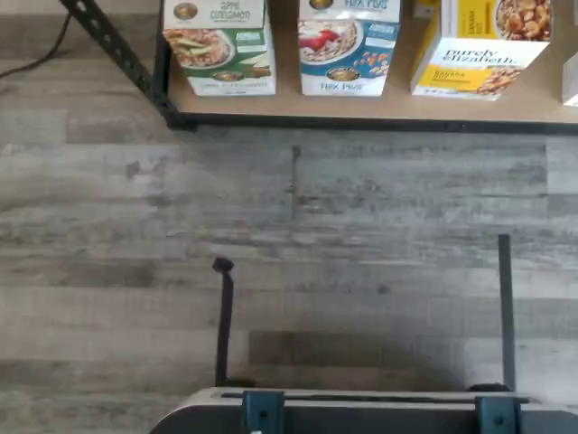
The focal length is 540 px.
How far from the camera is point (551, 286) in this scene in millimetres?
885

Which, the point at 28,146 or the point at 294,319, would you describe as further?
the point at 28,146

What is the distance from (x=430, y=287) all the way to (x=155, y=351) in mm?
466

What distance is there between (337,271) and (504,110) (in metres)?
0.364

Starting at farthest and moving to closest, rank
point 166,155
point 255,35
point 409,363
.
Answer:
point 166,155
point 409,363
point 255,35

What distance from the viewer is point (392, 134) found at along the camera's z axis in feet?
3.041

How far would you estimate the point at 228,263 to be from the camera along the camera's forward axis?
91.7 centimetres

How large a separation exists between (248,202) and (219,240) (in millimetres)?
80

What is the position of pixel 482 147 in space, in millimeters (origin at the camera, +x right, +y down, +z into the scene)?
(312, -132, 917)

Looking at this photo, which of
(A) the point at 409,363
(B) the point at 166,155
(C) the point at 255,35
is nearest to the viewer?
(C) the point at 255,35

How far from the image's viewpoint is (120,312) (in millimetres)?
918

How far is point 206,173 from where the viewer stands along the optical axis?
3.075ft

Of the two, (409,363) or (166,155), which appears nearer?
(409,363)

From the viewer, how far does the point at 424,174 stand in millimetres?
916

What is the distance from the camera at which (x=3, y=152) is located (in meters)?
0.962

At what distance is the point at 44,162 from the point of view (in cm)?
95.6

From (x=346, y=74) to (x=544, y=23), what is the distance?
25.8 centimetres

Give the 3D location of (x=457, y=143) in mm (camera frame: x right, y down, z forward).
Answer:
(271, -141, 920)

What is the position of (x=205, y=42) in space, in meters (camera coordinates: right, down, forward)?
(-0.115, -0.232, 0.691)

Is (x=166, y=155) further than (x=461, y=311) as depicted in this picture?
Yes

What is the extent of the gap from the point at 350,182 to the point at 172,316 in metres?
0.375

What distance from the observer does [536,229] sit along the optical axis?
2.940 ft

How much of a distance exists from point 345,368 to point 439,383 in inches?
5.94
